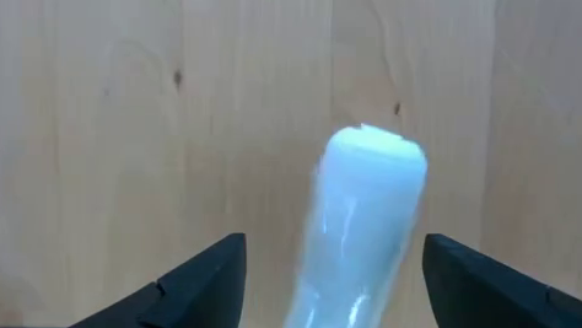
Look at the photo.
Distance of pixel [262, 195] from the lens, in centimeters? Around 13.5 centimeters.
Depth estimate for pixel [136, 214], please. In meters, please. Looks like 0.139 meters.
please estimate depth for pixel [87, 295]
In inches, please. 5.6 inches.
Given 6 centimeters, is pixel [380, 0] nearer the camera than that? no
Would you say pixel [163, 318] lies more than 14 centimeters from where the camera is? no
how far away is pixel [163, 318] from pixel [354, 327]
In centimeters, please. About 8.5 centimeters apart.
